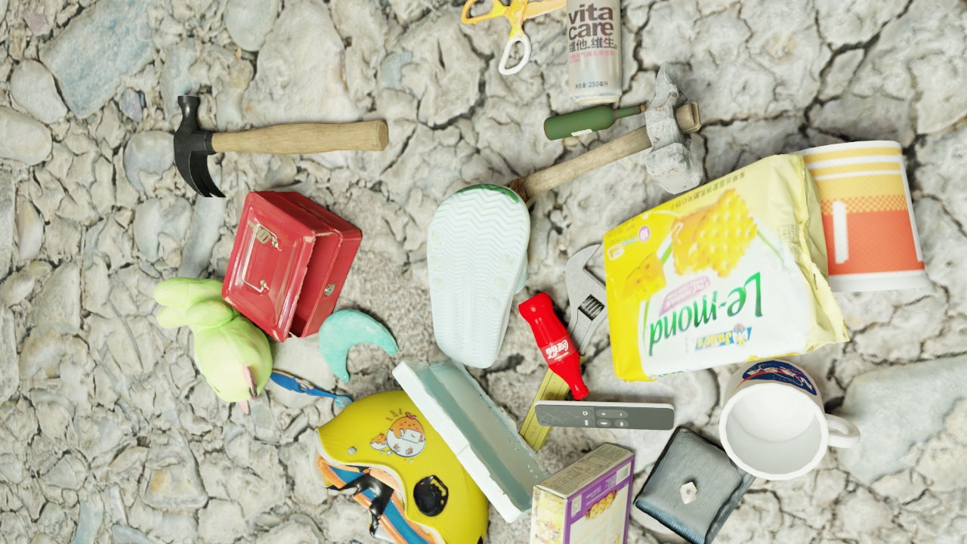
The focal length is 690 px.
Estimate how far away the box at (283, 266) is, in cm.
86.0
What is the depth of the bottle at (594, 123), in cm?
71.8
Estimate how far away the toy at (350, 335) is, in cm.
87.3
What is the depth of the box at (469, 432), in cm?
74.6
